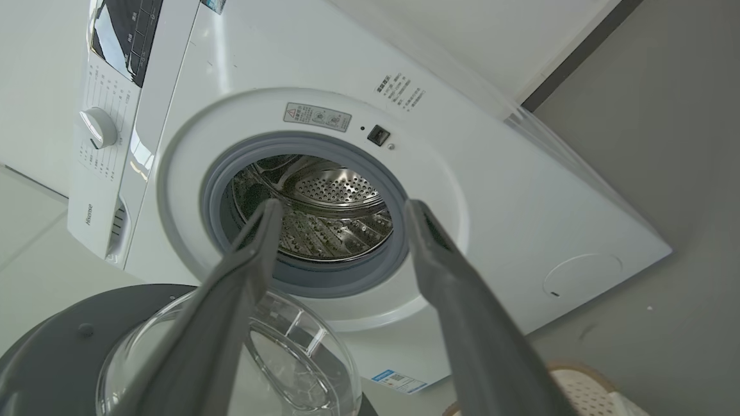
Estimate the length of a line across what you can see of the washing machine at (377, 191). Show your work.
True size: about 83.7 cm
Endpoints: (85, 64), (604, 291)
Size in pixels = sqrt((604 - 85)^2 + (291 - 64)^2) = 566 px
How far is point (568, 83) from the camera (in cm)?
84.6
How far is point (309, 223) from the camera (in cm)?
88.1
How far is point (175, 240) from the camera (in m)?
0.561
